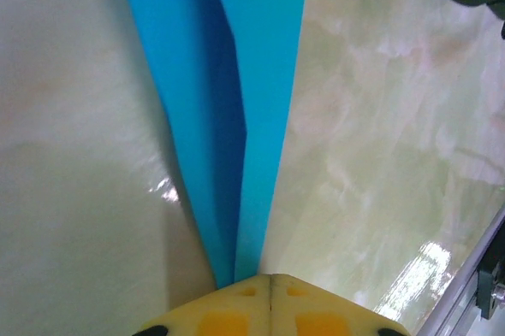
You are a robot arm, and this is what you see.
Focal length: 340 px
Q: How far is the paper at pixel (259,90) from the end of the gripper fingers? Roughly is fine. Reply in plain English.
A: Measured from the fingertips, the paper at pixel (259,90) is 5 cm away.
